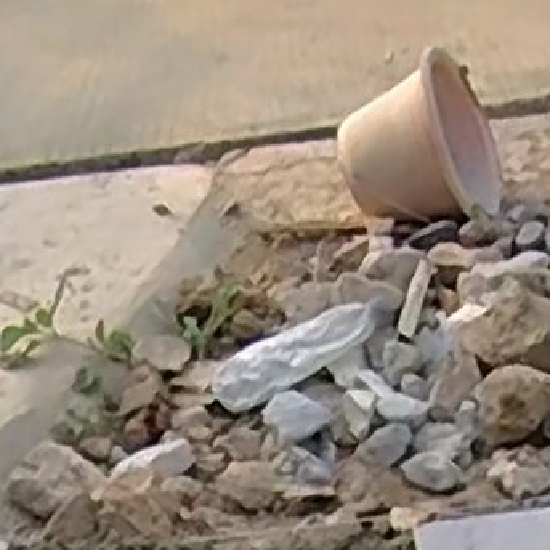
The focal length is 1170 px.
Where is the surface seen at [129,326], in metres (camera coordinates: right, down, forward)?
(-0.188, 0.066, 1.511)

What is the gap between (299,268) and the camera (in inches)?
62.00

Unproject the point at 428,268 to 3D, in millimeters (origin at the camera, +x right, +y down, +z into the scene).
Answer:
(187, -8, 1425)

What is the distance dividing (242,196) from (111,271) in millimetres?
266

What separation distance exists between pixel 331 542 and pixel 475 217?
0.575m

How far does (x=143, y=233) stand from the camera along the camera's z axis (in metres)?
1.657

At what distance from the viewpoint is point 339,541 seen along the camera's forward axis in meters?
1.060

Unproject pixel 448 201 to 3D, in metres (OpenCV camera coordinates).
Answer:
(0.220, -0.093, 1.495)

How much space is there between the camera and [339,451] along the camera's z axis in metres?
1.239

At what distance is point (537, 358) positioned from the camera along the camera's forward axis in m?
1.197

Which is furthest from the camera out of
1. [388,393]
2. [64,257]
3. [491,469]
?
[64,257]

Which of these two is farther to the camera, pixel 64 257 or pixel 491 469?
pixel 64 257

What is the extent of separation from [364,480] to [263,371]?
0.223 meters

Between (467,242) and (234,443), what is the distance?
39.9cm

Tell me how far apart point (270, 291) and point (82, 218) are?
0.356 m

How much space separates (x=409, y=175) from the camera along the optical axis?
1517 millimetres

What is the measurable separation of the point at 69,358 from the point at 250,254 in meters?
0.324

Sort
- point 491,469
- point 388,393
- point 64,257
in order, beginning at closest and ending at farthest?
point 491,469
point 388,393
point 64,257

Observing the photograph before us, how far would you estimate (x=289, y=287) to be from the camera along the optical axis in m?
1.516

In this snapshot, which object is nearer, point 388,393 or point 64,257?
point 388,393

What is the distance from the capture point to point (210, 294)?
1.511 metres

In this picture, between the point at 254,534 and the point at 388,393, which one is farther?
the point at 388,393

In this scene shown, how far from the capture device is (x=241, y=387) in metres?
1.347
